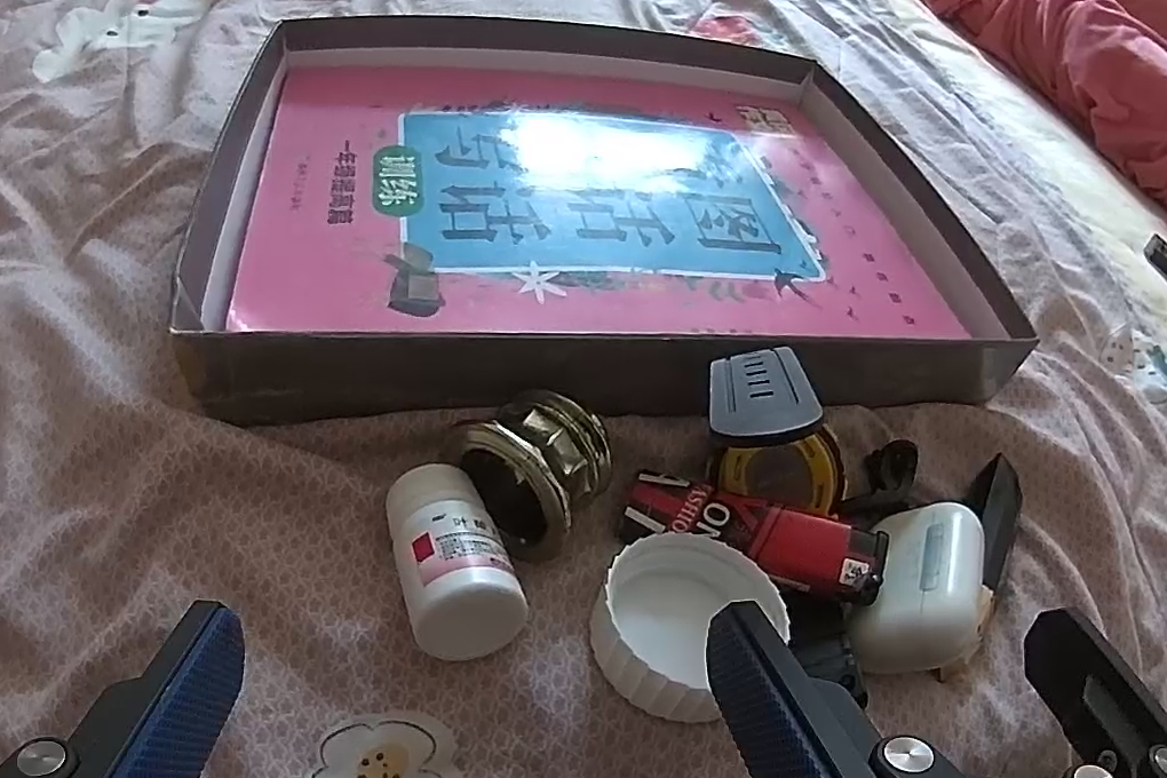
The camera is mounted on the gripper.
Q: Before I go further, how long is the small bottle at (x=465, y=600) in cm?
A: 5.1 cm
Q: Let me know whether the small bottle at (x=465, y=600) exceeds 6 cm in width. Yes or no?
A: No
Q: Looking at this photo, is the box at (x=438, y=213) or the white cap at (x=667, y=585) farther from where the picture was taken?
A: The box
